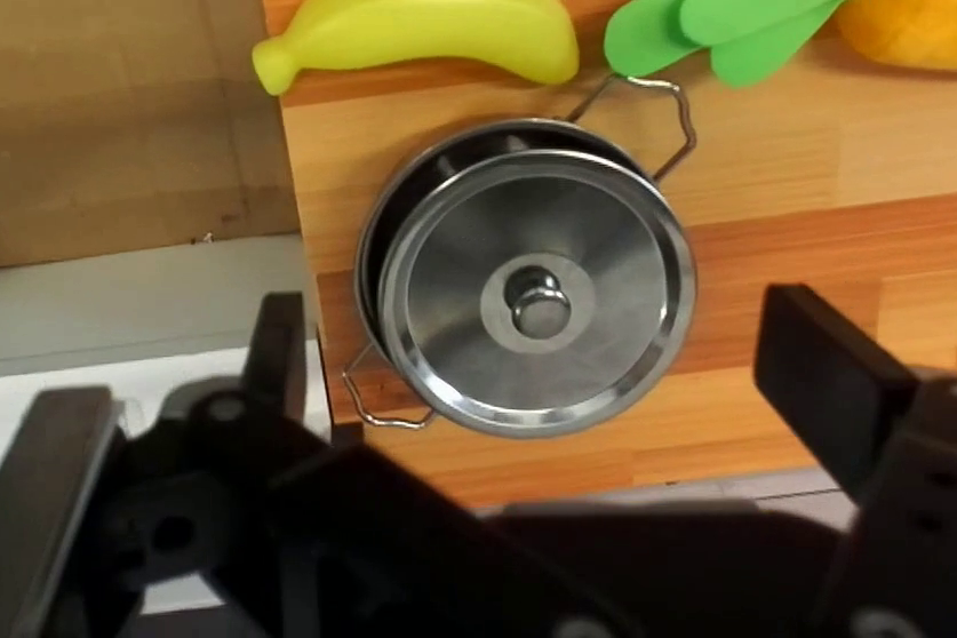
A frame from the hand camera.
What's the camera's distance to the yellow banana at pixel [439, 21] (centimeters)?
24.1 cm.
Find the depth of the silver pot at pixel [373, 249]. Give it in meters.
0.266 m.
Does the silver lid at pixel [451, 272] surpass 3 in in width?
Yes.
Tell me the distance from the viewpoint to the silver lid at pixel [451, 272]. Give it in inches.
10.3 in.
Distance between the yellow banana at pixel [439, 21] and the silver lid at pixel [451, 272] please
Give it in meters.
0.077 m.
